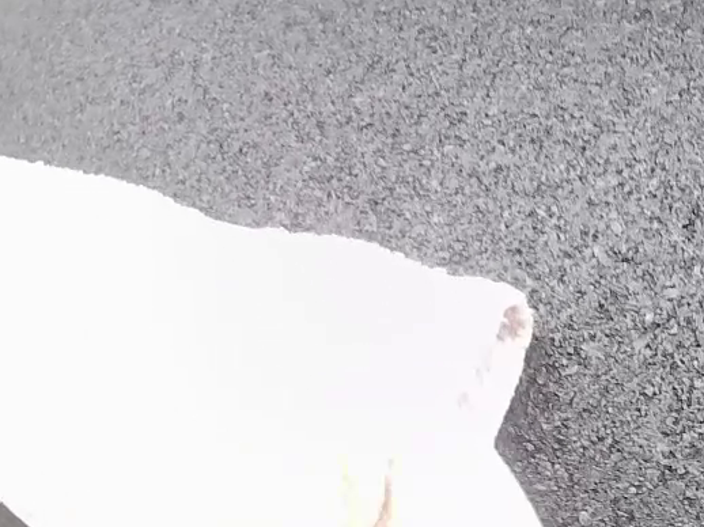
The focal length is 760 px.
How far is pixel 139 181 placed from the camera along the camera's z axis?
0.758 feet

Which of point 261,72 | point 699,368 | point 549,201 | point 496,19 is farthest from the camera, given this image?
point 261,72

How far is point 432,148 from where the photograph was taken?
0.184 metres

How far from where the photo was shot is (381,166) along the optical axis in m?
0.188

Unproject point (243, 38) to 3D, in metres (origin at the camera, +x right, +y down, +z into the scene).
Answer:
(-0.036, -0.075, 0.238)

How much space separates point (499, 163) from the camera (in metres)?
0.173

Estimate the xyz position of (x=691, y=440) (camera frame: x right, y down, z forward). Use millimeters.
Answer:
(65, 34, 128)

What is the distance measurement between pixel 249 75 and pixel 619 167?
0.398 feet

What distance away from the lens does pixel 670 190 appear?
15.0 cm

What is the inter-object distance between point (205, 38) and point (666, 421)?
195mm

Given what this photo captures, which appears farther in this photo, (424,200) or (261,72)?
(261,72)

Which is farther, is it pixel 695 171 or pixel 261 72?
pixel 261 72

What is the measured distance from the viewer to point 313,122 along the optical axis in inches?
8.12

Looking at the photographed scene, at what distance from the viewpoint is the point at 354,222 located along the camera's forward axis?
0.607 feet

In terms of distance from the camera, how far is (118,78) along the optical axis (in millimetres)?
264

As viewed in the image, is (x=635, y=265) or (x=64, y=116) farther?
(x=64, y=116)

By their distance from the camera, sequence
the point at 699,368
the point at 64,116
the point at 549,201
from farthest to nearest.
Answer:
the point at 64,116, the point at 549,201, the point at 699,368

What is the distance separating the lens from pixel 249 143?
0.703 ft

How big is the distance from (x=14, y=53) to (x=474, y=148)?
0.851 ft

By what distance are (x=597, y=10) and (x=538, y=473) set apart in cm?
11.9

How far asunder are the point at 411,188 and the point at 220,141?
0.225 feet

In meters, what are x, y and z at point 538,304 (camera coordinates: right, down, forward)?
(0.039, 0.009, 0.154)

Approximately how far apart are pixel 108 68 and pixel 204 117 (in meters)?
0.072
